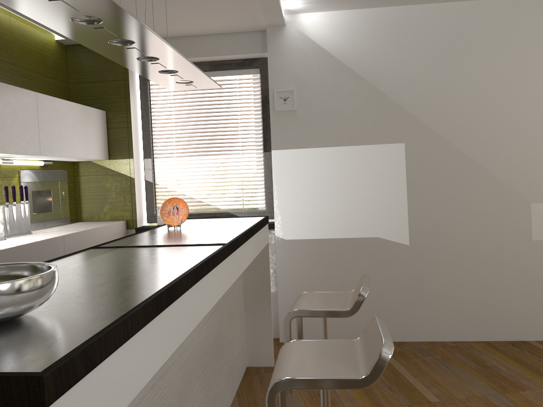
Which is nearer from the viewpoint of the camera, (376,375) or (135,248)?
(376,375)

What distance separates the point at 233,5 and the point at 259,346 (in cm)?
251

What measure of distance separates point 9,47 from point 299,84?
2.20 m

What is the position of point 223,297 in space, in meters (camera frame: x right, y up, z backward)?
(-0.29, -0.57, -3.05)

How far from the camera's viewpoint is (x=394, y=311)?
4.16 metres

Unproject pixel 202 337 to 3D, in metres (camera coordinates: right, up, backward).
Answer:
(-0.35, -0.68, -2.54)

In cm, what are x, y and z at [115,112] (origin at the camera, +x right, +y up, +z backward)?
(-138, 81, -443)

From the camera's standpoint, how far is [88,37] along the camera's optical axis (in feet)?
6.25

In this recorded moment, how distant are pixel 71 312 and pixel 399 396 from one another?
255 cm

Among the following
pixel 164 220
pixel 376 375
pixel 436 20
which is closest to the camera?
pixel 376 375

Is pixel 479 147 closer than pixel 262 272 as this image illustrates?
No

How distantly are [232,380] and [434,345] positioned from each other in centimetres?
178

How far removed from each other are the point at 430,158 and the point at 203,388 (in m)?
2.58

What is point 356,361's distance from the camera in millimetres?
1820

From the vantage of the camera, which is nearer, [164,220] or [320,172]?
[164,220]

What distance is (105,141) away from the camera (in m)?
4.40

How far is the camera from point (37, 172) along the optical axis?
3911 millimetres

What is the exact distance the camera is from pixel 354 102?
4088 mm

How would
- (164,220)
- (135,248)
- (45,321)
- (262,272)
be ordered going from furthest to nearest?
1. (262,272)
2. (164,220)
3. (135,248)
4. (45,321)

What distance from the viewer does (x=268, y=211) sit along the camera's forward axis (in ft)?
14.7

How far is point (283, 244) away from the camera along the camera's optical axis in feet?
13.9

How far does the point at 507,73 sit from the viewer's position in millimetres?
3940

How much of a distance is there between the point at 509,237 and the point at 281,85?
2.23 meters
